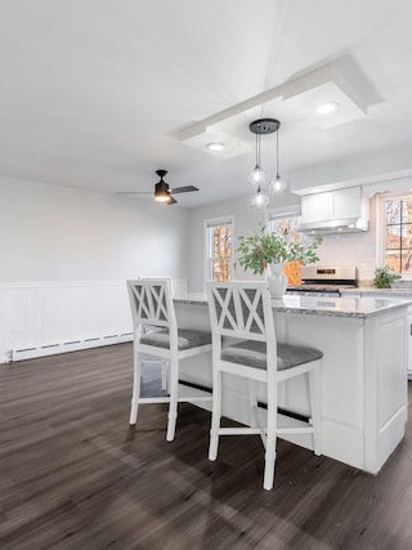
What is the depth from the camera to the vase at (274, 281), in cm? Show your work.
Edges: (272, 263), (280, 299)
Physical size parallel to the image plane ~ 28.3 cm
Apparent size = sqrt((280 - 272)**2 + (299 - 263)**2) = 37 px
Focal length ~ 360 px
Depth = focal length * physical size / apparent size = 360 * 28.3 / 37 = 275.4 cm
